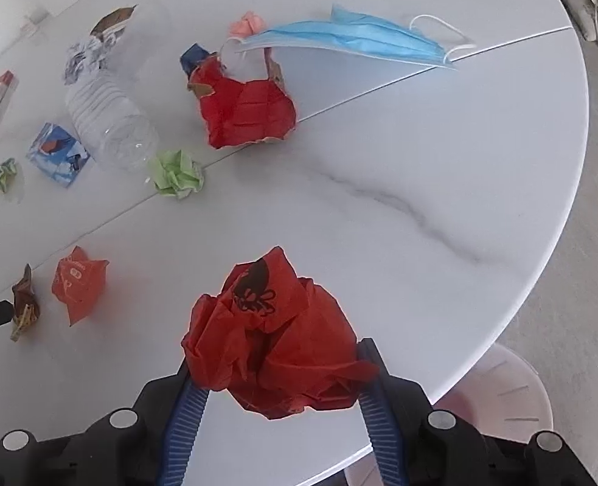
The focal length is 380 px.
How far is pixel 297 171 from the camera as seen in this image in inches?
10.11

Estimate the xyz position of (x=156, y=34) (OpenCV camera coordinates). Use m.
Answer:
(-0.177, -0.266, 0.398)

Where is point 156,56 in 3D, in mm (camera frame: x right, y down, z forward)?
(-161, -215, 372)

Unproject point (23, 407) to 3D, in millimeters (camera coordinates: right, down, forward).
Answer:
(-241, 145, 242)

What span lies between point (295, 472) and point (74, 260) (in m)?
0.233

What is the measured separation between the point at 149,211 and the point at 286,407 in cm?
22.2

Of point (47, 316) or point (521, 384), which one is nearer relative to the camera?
point (47, 316)

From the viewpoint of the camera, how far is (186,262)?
252mm

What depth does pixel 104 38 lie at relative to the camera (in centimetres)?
37.7

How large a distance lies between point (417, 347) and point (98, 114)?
0.931 feet

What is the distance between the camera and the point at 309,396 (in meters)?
0.098

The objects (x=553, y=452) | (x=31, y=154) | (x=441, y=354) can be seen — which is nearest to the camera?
(x=553, y=452)

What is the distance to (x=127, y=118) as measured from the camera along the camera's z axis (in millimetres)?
256

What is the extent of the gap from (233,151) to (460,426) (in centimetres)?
25.1

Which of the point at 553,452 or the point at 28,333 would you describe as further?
the point at 28,333

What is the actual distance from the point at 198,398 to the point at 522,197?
0.218 meters

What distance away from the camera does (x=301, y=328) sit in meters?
0.103

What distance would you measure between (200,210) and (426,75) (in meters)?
0.203

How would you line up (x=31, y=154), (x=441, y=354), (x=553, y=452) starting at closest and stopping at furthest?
(x=553, y=452)
(x=441, y=354)
(x=31, y=154)

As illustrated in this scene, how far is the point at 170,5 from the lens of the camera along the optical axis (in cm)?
42.6

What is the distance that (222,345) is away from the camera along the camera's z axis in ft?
0.317

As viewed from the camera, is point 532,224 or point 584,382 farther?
point 584,382

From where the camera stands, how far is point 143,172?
29.8cm
